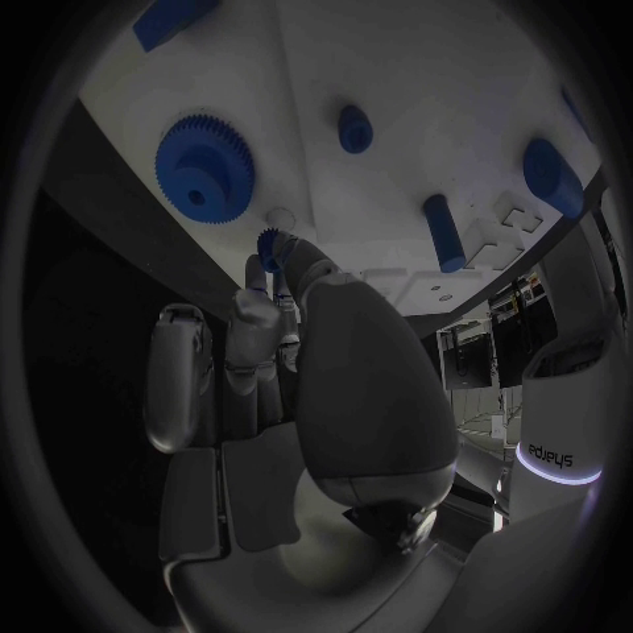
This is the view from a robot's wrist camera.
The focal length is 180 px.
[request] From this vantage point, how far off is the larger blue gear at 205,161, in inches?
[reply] 2.6
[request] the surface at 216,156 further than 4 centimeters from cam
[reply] yes
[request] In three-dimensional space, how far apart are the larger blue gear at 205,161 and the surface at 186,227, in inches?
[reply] 3.2
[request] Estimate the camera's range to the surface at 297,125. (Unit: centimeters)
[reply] 7.0
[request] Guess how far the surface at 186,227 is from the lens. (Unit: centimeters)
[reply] 12.4
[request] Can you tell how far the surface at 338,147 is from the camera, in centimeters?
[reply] 7.0
